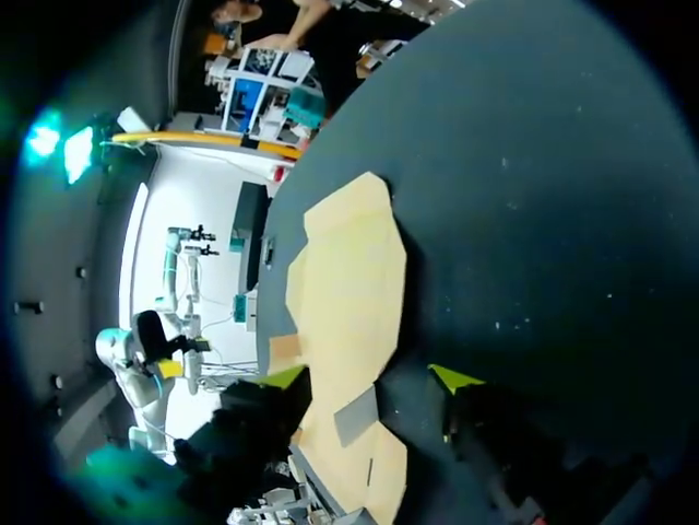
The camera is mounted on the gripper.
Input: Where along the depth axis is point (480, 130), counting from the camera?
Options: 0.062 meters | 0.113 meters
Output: 0.113 meters
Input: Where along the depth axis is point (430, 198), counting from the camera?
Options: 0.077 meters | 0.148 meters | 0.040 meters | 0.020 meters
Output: 0.148 meters
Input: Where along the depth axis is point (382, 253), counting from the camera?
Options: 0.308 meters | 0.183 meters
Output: 0.183 meters
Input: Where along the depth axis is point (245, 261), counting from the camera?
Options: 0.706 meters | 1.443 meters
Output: 1.443 meters
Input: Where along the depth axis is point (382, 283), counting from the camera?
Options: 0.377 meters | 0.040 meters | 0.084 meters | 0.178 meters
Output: 0.178 meters
